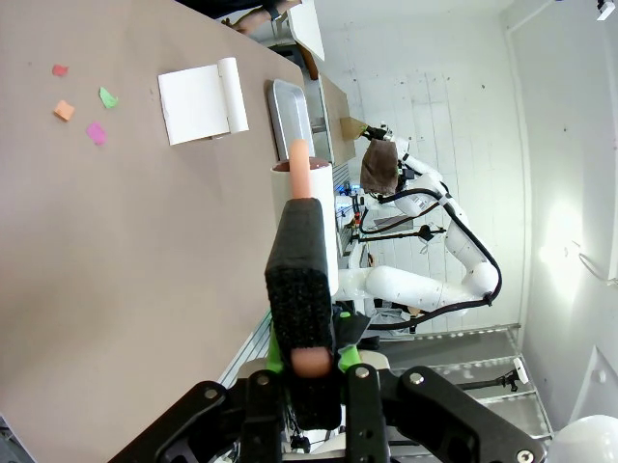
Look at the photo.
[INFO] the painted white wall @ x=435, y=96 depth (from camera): 347.5 cm
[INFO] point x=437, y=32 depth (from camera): 319.1 cm
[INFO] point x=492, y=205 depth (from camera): 368.3 cm
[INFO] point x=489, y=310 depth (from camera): 410.5 cm
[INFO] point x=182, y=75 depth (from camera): 41.6 cm
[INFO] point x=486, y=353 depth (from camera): 378.0 cm
